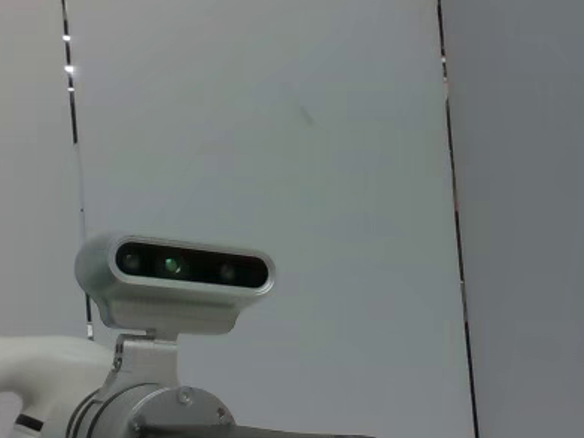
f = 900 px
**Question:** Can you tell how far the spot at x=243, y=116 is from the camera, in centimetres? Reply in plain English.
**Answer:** Seen from the camera, the spot at x=243, y=116 lies at a depth of 93 cm.

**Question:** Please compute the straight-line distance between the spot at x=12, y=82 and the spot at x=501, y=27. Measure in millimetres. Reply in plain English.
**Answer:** From the spot at x=12, y=82 to the spot at x=501, y=27 it is 481 mm.

